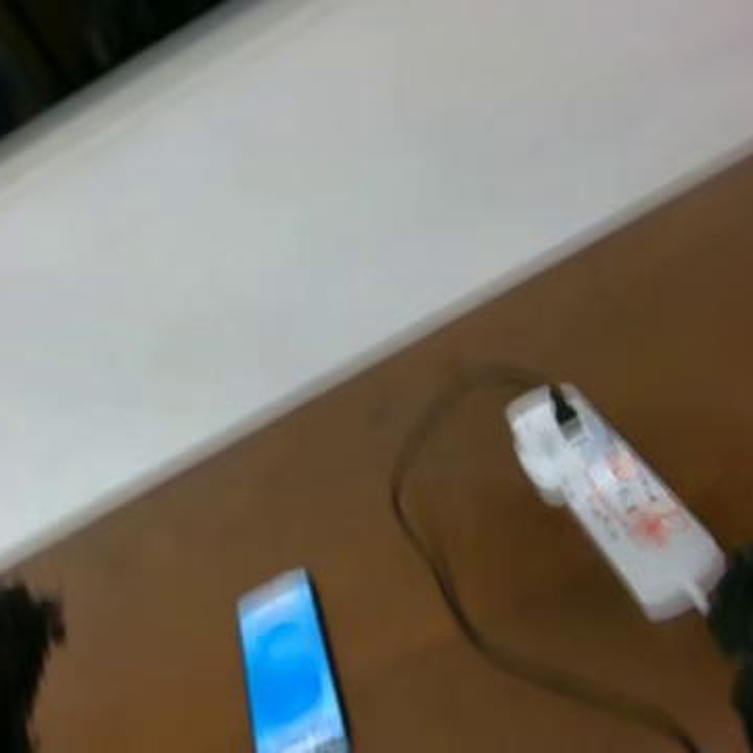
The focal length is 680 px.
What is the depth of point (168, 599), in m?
0.664
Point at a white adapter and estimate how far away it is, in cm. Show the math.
Position in the image: (590, 473)
Opposite edges: (584, 528), (650, 470)
Size in the image = sqrt((650 - 584)**2 + (528 - 470)**2) = 88 px
Physical size ~ 6.8 cm
Distance from the camera = focal length * physical size / size in the image = 680 * 6.8 / 88 = 52.5 cm
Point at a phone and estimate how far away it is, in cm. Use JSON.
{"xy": [287, 666], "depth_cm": 55.1}
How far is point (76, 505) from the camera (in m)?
0.797
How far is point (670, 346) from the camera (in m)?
0.610
